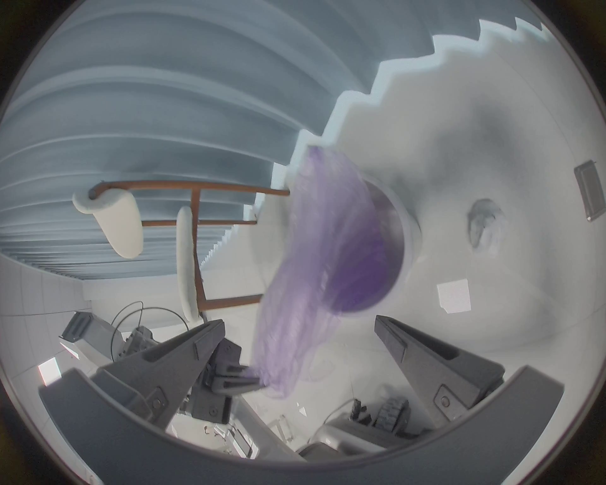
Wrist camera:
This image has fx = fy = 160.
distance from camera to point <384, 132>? around 38.3 cm
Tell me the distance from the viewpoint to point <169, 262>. around 199.6 cm
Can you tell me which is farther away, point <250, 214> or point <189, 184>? point <250, 214>
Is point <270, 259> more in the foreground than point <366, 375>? no
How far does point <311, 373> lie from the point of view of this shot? around 66.8 cm
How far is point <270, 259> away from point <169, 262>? around 213.2 cm
